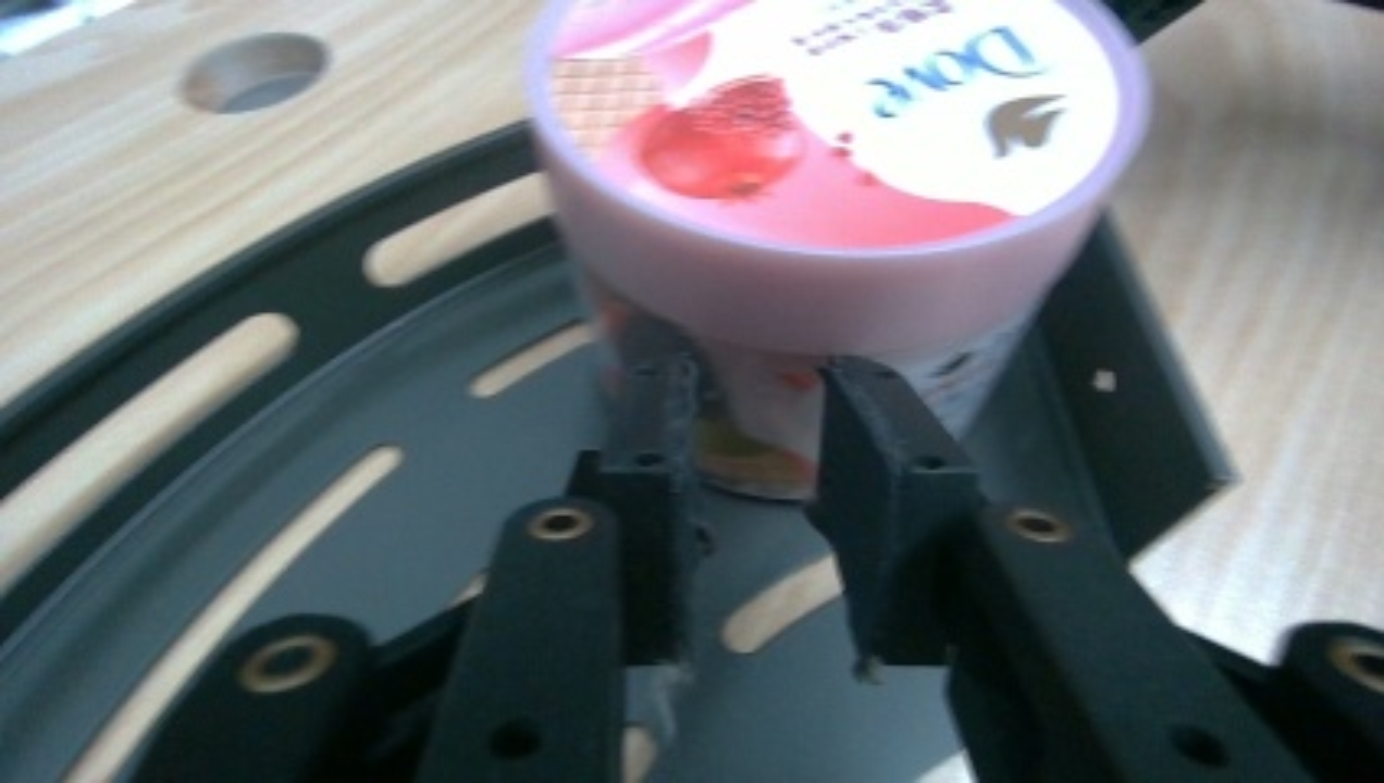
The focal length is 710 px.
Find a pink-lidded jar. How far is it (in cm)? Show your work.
Location: (833, 164)
Edge pixels: (572, 249), (1075, 249)
Span in the image = 1075 - 572 = 503 px
Real span ≈ 7.5 cm
Depth = focal length * real span / span in the image = 710 * 7.5 / 503 = 10.6 cm
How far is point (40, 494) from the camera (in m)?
0.153
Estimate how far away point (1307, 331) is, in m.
0.170
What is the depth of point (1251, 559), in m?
0.138
